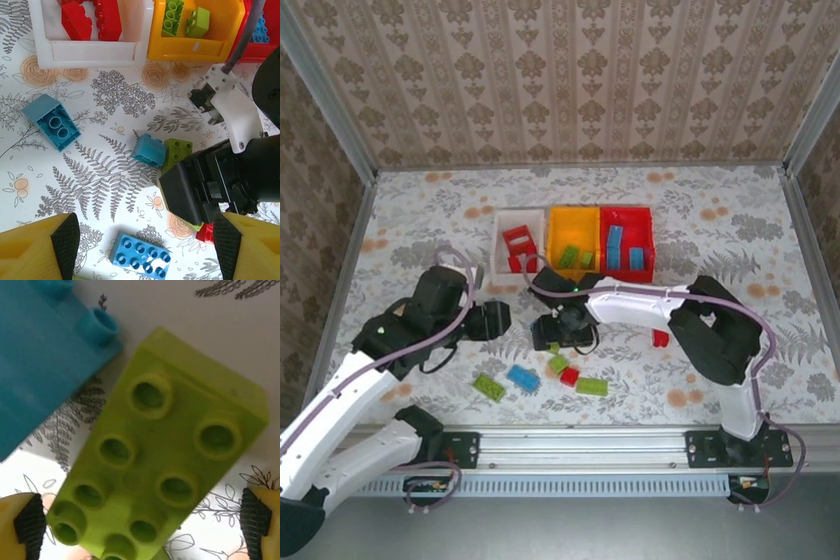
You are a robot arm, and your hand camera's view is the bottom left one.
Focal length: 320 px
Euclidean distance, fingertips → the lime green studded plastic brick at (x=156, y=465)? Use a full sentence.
The distance separating the lime green studded plastic brick at (x=156, y=465) from the fingertips is 26 mm.
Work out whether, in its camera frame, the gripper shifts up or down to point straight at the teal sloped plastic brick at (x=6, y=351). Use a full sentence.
For the jaws to point directly at the teal sloped plastic brick at (x=6, y=351), the camera frame direction is up.
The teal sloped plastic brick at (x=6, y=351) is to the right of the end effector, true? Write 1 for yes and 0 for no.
0
